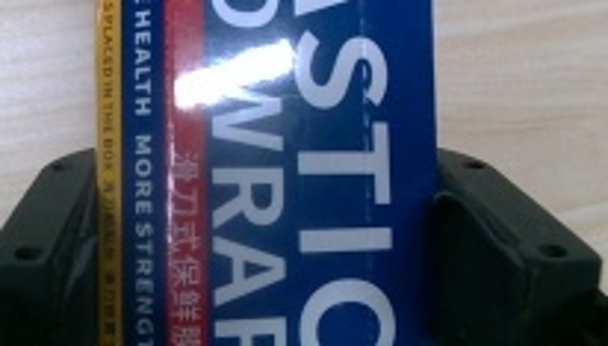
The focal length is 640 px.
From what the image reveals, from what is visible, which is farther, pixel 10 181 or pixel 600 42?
pixel 600 42

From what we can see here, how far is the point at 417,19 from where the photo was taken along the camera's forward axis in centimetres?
9.6

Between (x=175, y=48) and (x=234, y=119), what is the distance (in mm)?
12

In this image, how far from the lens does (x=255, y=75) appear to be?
0.285 ft

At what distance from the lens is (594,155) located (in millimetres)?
221

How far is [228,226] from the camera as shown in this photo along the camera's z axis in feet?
0.274

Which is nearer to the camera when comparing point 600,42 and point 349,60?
point 349,60

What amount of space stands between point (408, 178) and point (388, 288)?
0.016 m

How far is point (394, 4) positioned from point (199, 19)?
0.029 meters

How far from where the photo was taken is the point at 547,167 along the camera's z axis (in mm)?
216

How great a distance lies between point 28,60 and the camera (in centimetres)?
16.6

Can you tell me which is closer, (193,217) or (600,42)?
(193,217)

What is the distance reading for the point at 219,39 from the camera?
0.086 m

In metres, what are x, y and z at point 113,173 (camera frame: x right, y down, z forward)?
(-0.026, 0.000, 0.084)

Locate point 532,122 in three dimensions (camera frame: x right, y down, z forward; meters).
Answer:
(0.070, -0.016, 0.213)

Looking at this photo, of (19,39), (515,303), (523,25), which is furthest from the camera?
(523,25)

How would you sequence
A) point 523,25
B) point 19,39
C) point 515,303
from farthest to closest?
point 523,25
point 19,39
point 515,303

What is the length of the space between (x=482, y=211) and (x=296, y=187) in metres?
0.024

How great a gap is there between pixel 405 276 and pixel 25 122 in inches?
4.73

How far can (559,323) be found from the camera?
3.07 inches

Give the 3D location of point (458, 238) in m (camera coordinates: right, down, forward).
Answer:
(0.020, 0.009, 0.089)

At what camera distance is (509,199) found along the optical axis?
0.298ft
